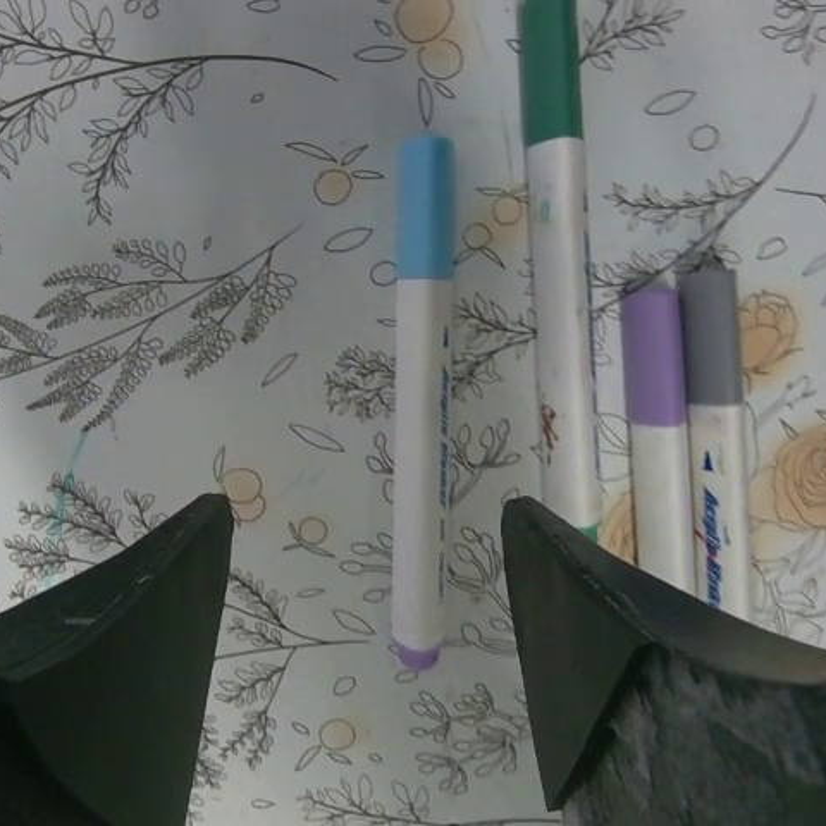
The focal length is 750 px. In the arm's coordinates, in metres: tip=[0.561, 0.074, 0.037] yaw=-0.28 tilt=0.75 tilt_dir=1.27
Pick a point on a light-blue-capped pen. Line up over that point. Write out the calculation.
Light-blue-capped pen: at (422, 396)
Spot straight below the gripper: (365, 481)
Error right in the picture ≈ 0.013 m
Error up in the picture ≈ 0.021 m
Picture right, in the arm's axes = (cos(yaw), sin(yaw)) = (cos(-0.28), sin(-0.28)) = (0.961, -0.276)
Picture up, in the arm's axes = (-sin(yaw), cos(yaw)) = (0.276, 0.961)
Move = error right × picture right + error up × picture up = 0.013 × (0.961, -0.276) + 0.021 × (0.276, 0.961) = (0.018, 0.017) m
Goal = tip + move = (0.561, 0.074) + (0.018, 0.017) = (0.579, 0.091) m
Distance to move = √(0.018² + 0.017²) = 0.025 m
Lined up to begin with (within 0.02 m)? 0.025 ≥ 0.02, so no
